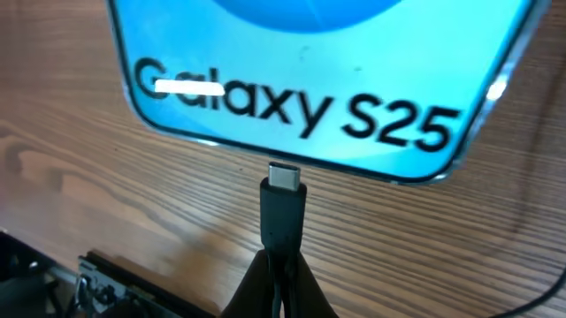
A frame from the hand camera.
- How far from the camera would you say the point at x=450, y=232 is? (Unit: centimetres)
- The camera is separated from the point at x=450, y=232 by 23.3 centimetres.
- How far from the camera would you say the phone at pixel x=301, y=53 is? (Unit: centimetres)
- The camera is separated from the phone at pixel x=301, y=53 by 5.0 centimetres.
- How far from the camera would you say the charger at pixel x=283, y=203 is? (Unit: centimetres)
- The camera is separated from the charger at pixel x=283, y=203 by 8.1 centimetres.
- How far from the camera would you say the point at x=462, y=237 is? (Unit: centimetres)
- The camera is separated from the point at x=462, y=237 by 23.0 centimetres.
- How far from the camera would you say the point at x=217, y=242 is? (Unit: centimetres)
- The camera is separated from the point at x=217, y=242 by 34.2 centimetres.
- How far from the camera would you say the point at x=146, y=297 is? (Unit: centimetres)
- The camera is separated from the point at x=146, y=297 by 38.1 centimetres.
